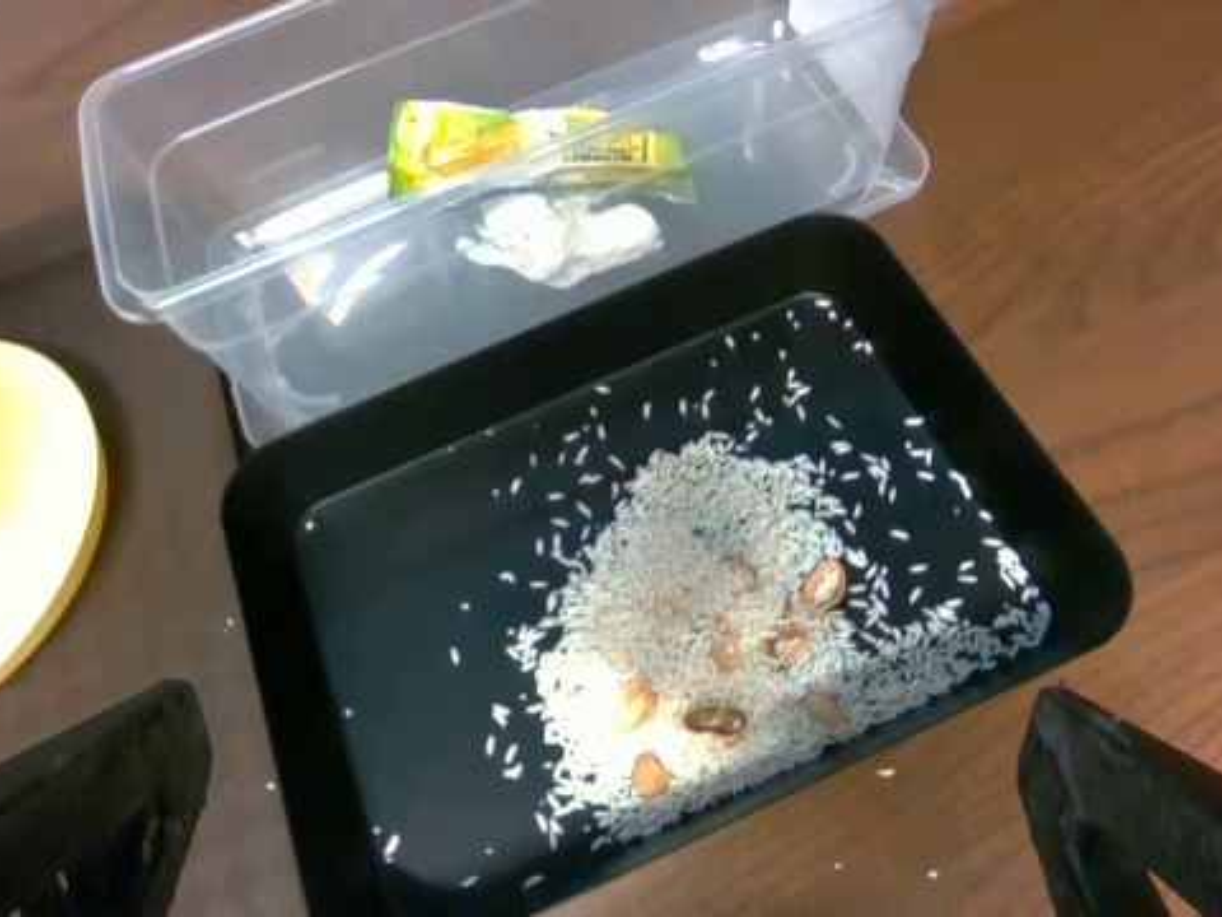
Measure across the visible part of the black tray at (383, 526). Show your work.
Physical span: about 27.2 cm
Edges: (269, 735), (1012, 413)
Span in pixels = sqrt((1012 - 269)^2 + (735 - 413)^2) = 810 px
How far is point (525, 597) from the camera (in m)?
0.308
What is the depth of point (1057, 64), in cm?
38.7
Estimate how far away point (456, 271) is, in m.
0.326
